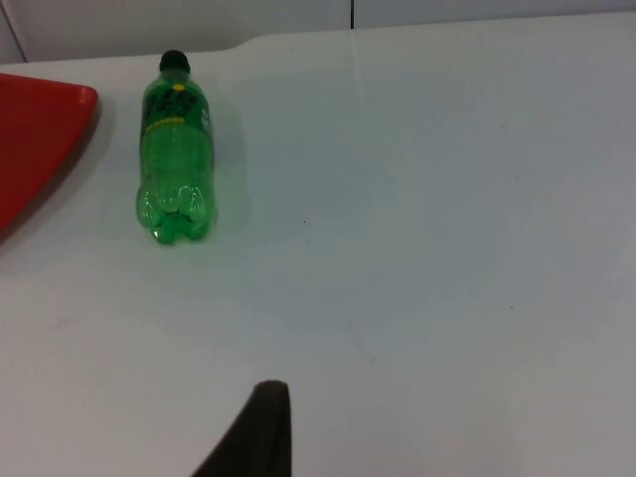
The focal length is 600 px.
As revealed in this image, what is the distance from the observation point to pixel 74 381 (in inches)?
17.15

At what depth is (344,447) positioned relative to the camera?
395 mm

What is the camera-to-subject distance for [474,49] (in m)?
0.692

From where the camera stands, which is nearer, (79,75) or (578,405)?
(578,405)

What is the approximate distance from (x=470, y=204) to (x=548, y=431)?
21.1 cm

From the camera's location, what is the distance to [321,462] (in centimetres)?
38.9

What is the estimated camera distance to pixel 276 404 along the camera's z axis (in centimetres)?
10.2

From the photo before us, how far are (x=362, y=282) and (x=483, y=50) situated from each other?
0.362 meters

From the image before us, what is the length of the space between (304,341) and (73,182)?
28.4 cm

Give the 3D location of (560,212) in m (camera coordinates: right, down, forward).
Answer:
(0.209, -0.038, 0.523)

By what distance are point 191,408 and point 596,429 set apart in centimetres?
26.8

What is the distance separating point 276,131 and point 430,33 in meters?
0.246

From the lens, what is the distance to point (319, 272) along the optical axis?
0.490 m

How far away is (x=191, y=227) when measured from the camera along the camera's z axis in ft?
1.644

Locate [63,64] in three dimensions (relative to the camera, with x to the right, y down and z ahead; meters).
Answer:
(-0.292, -0.221, 0.705)

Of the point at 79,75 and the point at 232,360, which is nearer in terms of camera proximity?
the point at 232,360

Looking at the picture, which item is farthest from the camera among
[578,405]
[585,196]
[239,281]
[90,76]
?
[90,76]

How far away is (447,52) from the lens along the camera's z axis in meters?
0.689

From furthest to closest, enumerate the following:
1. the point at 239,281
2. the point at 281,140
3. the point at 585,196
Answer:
the point at 281,140, the point at 585,196, the point at 239,281

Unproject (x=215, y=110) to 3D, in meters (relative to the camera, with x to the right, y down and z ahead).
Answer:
(-0.106, -0.152, 0.636)

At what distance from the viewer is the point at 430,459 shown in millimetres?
388

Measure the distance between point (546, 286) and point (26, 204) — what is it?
17.14 inches

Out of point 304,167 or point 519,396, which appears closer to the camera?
point 519,396
